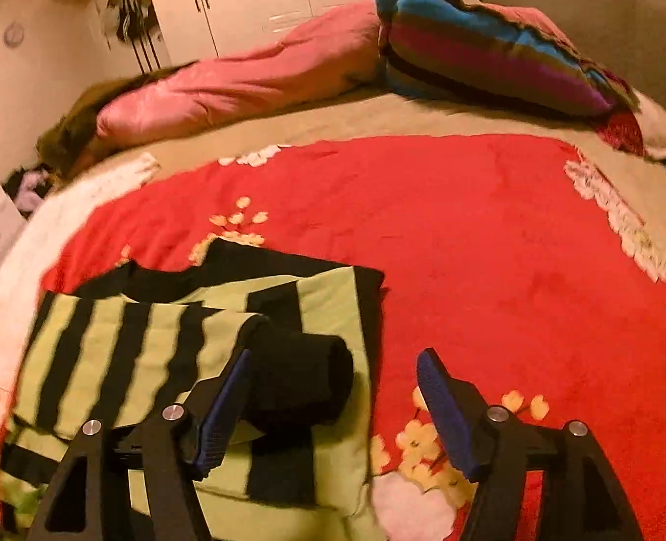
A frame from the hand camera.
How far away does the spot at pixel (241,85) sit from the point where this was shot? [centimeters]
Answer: 56.7
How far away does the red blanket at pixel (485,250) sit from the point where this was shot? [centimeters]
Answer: 24.4
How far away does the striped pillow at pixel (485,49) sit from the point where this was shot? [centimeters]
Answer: 38.2
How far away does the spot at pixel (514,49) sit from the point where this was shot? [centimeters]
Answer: 36.2
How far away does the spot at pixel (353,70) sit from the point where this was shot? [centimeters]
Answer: 57.8
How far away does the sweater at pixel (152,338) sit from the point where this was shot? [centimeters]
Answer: 21.5
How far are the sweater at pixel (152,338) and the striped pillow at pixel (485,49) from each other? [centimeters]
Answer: 65.0
